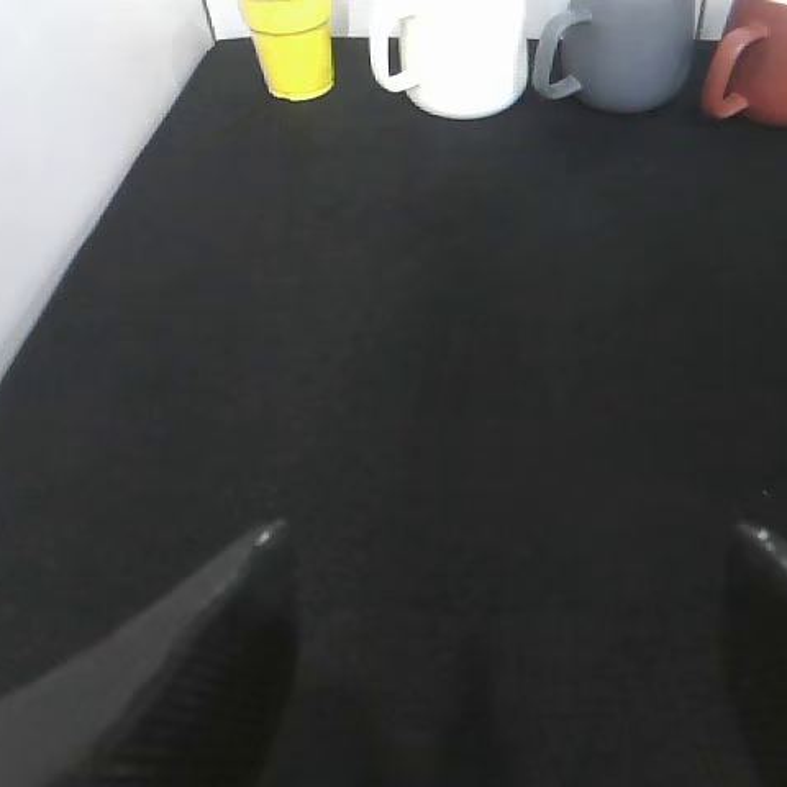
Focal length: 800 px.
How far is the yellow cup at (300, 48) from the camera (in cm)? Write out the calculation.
Actual size ~ 4.8 cm
Endpoints: (258, 51), (330, 47)
Size in pixels = sqrt((330 - 258)**2 + (51 - 47)**2) = 72 px
Distance from the camera = focal length * actual size / size in pixels = 800 * 4.8 / 72 = 53.3 cm
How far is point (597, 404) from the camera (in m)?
0.374
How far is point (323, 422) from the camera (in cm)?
36.7
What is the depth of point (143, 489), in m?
0.341
